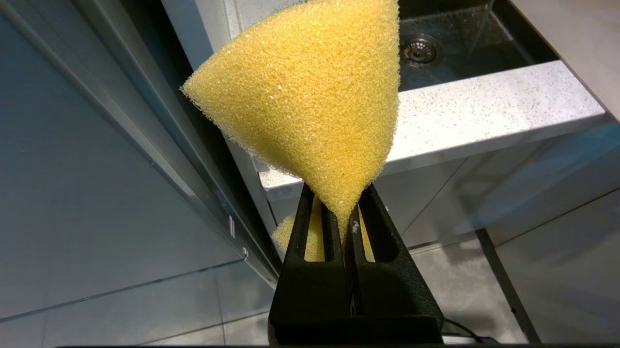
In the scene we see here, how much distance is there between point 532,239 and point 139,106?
912 mm

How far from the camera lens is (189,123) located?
0.782ft

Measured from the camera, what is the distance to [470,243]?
1033mm

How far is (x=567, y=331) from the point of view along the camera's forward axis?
74.9cm

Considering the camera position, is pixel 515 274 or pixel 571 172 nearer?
pixel 571 172

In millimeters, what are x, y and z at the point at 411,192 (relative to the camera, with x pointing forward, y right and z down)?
(525, 168, 23)

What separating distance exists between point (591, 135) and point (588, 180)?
0.605 ft

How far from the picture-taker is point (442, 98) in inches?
16.72

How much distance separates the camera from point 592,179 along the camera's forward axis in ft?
1.928

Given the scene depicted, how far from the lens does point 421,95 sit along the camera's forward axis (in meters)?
0.428

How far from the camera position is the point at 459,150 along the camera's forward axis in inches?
15.95

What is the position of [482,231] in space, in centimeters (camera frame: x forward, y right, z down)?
(98.7, 53.9, 16.6)

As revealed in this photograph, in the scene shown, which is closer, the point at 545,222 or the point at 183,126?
the point at 183,126

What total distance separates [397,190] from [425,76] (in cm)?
37.8

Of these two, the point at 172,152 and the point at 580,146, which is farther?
the point at 580,146

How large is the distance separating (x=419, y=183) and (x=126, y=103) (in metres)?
0.427

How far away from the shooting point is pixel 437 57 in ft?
2.490
